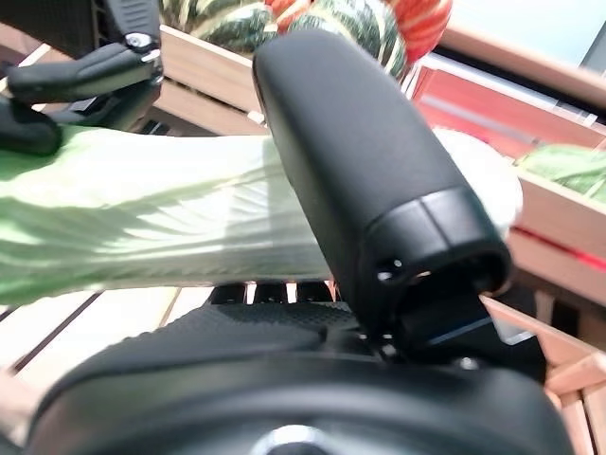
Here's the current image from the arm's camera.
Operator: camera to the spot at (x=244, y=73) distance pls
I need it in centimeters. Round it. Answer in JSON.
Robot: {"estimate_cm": 37}
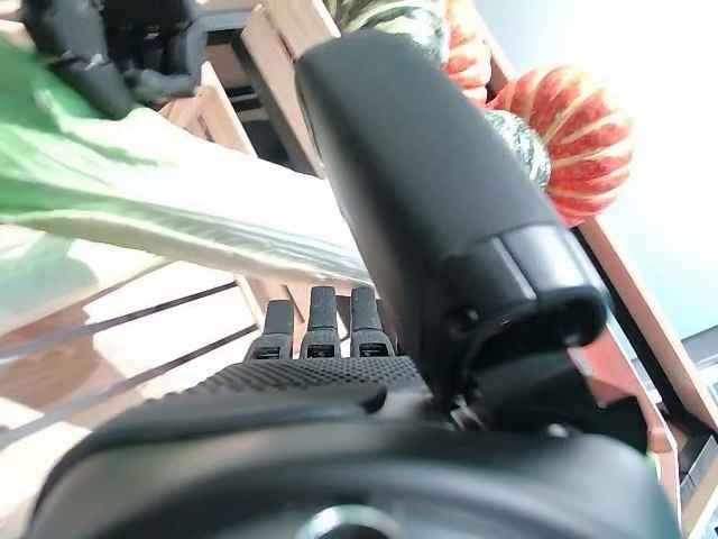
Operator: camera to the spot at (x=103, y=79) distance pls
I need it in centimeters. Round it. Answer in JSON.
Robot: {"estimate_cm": 19}
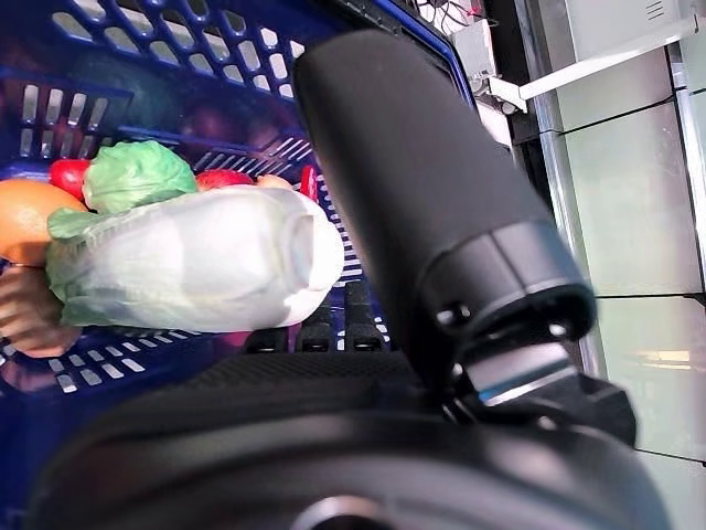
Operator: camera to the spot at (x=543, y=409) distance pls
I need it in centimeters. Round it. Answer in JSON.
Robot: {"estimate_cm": 6}
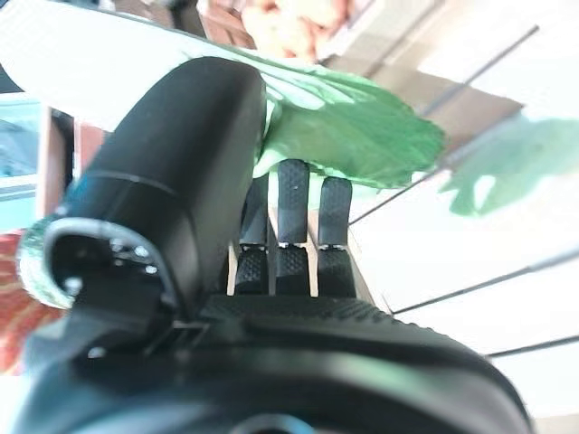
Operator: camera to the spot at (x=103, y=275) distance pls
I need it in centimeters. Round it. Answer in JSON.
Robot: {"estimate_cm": 5}
